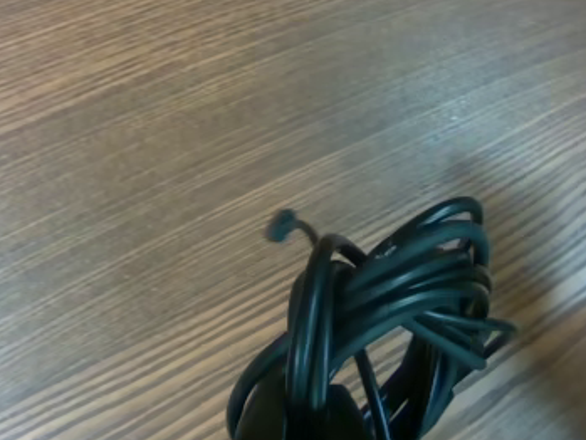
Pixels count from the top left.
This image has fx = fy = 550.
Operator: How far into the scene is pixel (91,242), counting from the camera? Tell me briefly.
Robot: That's 10.9in.
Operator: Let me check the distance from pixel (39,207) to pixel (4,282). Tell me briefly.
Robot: Estimated: 1.5in.
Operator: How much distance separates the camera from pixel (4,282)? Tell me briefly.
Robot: Close to 10.4in.
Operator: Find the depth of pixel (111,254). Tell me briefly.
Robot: I'd estimate 10.9in.
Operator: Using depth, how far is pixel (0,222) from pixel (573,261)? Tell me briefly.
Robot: Roughly 13.6in.
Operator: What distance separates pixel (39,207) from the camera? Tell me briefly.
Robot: The camera is 10.6in from pixel (39,207).
